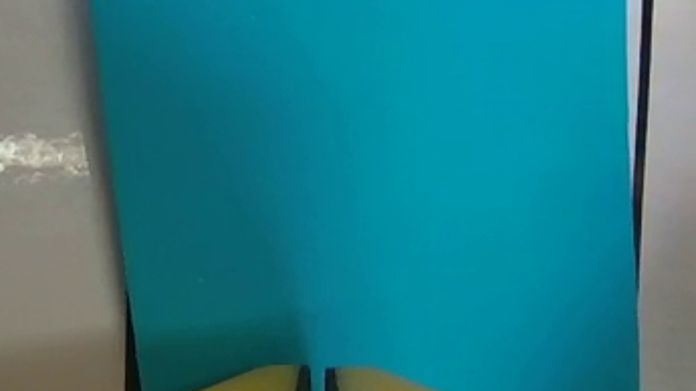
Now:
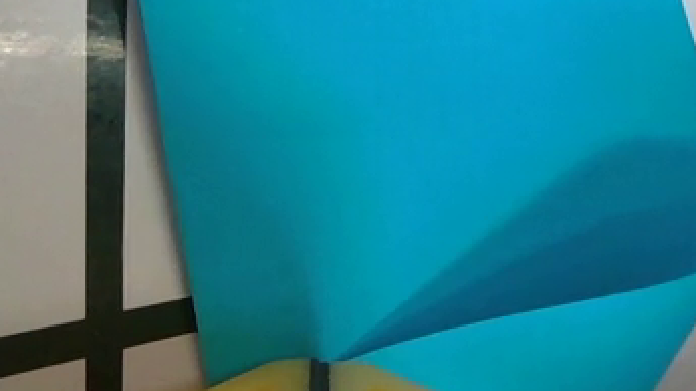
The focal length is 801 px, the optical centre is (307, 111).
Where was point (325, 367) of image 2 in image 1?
on the gripper
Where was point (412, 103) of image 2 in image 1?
out of view
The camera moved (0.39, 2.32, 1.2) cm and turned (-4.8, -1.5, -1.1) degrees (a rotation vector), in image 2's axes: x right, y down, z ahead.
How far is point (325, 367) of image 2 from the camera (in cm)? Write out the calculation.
Same point in image 1: it moves with the camera, so can't triangulate
Depth by eye ≈ 8.8 cm
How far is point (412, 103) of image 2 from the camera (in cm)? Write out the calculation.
Same point in image 1: out of view, so can't triangulate
Depth by eye ≈ 9.7 cm
